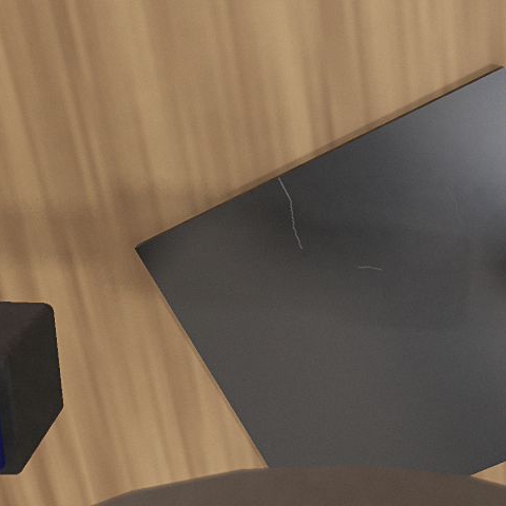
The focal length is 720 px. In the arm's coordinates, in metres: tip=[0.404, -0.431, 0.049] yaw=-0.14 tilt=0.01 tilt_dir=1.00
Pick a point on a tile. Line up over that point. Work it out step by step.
Tile: pixel (397, 296)
Spot straight below the gripper: (331, 294)
Gap right in the image ≈ 0.015 m
Gap up in the image ≈ 0.000 m
Image right, in the arm's axes = (cos(yaw), sin(yaw)) = (cos(-0.14), sin(-0.14)) = (0.990, -0.140)
Image up, in the arm's axes = (-sin(yaw), cos(yaw)) = (0.140, 0.990)
Move = gap right × image right + gap up × image up = 0.015 × (0.990, -0.140) + 0.000 × (0.140, 0.990) = (0.015, -0.002) m
Goal = tip + move = (0.404, -0.431) + (0.015, -0.002) = (0.419, -0.433) m
Length of the move = √(0.015² + (-0.002)²) = 0.015 m
Already lined up (within 0.02 m)? 0.015 < 0.02, so yes
